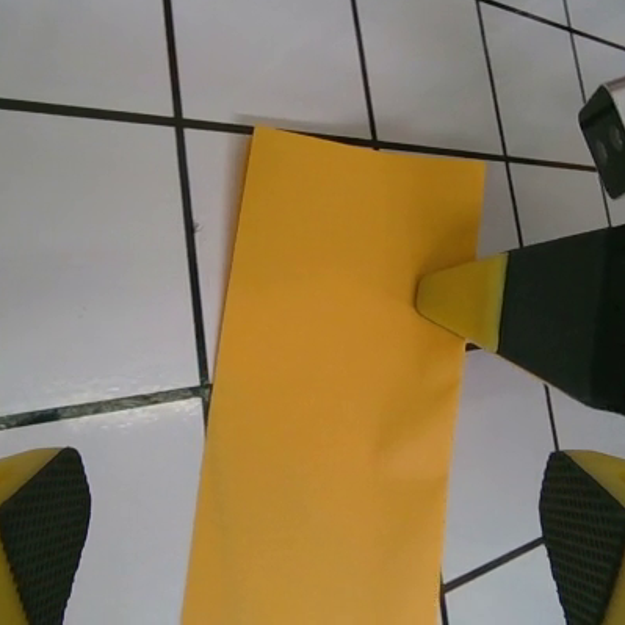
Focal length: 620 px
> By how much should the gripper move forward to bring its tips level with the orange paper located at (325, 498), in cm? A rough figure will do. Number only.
10
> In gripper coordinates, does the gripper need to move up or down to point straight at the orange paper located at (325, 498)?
down
